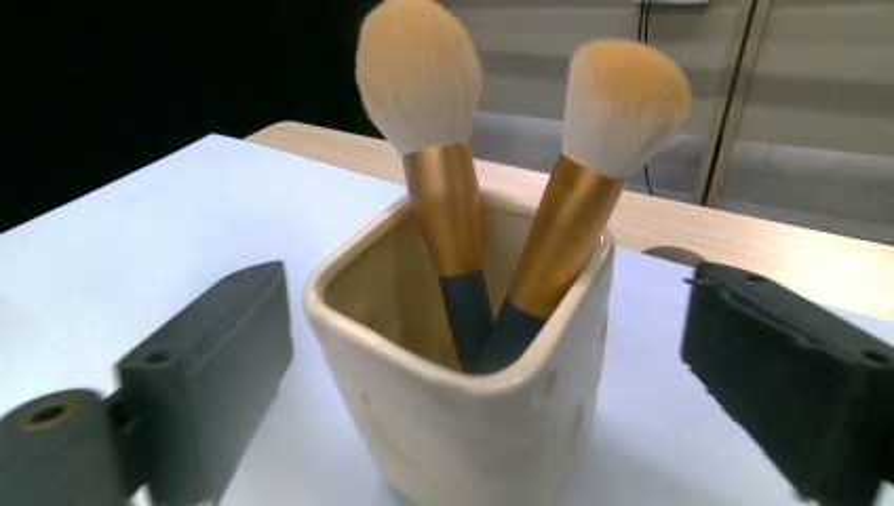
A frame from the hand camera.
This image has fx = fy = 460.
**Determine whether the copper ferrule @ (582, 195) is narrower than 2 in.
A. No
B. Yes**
B.

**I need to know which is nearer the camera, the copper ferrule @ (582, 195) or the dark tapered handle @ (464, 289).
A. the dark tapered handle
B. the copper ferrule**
B.

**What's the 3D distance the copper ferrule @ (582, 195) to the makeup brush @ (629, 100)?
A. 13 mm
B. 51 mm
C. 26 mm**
C.

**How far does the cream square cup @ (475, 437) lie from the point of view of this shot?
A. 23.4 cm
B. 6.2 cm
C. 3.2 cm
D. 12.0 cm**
D.

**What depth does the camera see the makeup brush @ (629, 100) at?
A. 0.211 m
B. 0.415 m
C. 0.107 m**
C.

